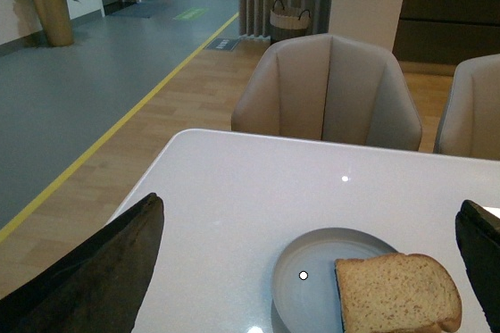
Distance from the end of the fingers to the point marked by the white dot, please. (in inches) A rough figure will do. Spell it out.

Seventeen inches.

